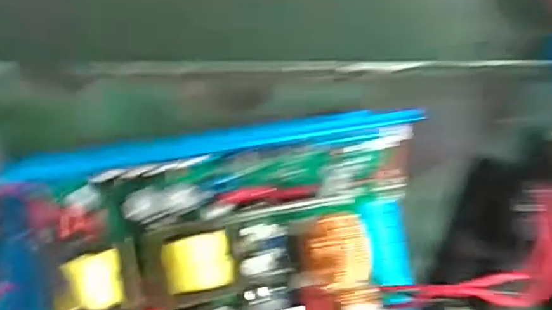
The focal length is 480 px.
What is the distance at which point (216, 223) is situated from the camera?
0.892ft

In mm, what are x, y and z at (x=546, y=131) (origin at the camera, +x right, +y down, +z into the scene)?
(189, -14, 381)

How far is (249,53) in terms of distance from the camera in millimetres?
602

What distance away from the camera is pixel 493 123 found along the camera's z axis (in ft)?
1.30

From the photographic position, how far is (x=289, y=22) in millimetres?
596

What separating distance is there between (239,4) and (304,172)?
1.139ft

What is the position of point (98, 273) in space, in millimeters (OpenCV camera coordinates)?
(-92, 61, 230)

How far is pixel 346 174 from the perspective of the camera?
1.029 feet

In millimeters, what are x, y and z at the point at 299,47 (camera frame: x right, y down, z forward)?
(23, -125, 600)

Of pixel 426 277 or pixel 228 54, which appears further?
pixel 228 54

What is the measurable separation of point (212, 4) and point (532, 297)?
455 mm

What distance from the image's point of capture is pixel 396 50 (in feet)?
1.90

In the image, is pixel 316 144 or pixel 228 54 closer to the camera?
pixel 316 144

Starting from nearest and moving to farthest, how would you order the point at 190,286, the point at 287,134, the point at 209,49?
the point at 190,286
the point at 287,134
the point at 209,49

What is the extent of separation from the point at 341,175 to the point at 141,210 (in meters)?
0.13

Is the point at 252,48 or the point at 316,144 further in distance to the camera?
the point at 252,48

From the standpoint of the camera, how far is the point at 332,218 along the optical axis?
280mm

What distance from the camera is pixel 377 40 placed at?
0.58 m

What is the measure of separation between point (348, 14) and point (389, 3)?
1.71 inches

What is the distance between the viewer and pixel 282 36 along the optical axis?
0.60 metres

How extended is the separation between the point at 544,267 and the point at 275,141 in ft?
0.54

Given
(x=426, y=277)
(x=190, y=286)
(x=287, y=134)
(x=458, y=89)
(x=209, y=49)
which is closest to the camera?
(x=190, y=286)

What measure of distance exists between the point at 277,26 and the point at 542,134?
0.32 m
